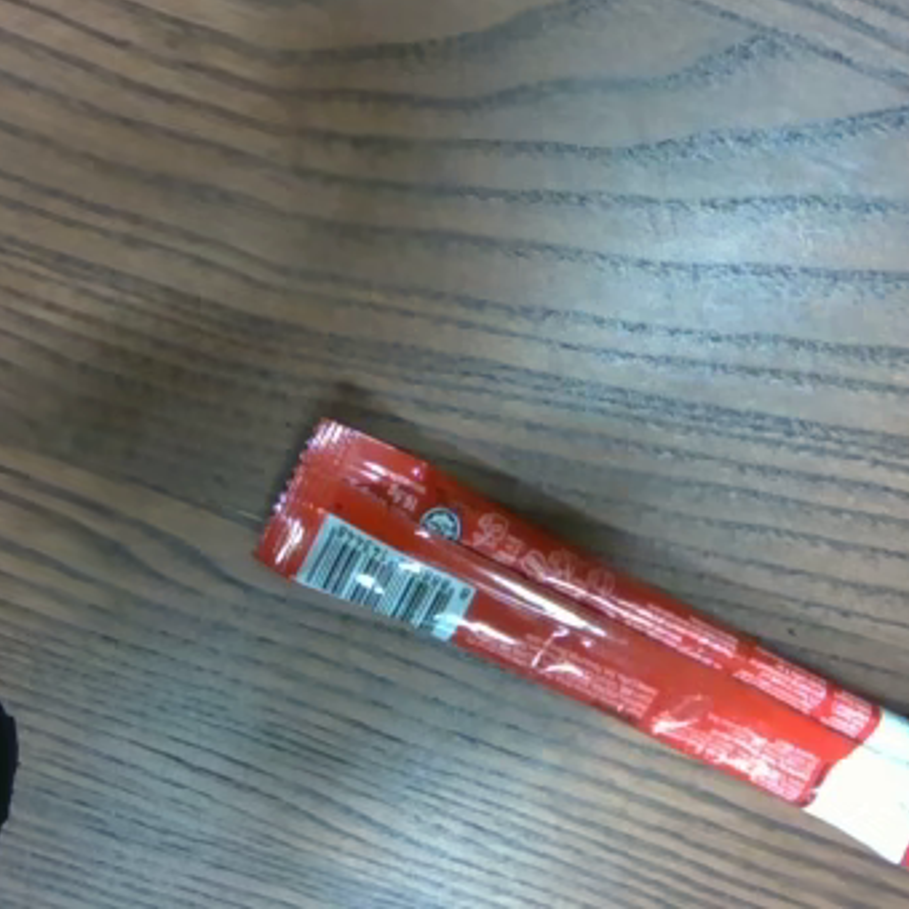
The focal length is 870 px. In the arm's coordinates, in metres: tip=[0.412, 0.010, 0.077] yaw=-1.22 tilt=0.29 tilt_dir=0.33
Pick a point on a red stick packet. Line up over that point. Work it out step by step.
Red stick packet: pixel (346, 544)
Where the gripper would land: (452, 542)
Error right in the picture ≈ -0.021 m
Error up in the picture ≈ -0.001 m
Picture right, in the arm's axes = (cos(yaw), sin(yaw)) = (cos(-1.22), sin(-1.22)) = (0.344, -0.939)
Picture up, in the arm's axes = (-sin(yaw), cos(yaw)) = (0.939, 0.344)
Move = error right · picture right + error up · picture up = -0.021 · (0.344, -0.939) + (-0.001) · (0.939, 0.344) = (-0.008, 0.019) m
Target = tip + move = (0.412, 0.010) + (-0.008, 0.019) = (0.404, 0.029) m
Distance to move = √((-0.008)² + 0.019²) = 0.021 m
Lined up already (within 0.02 m)? 0.021 ≥ 0.02, so no
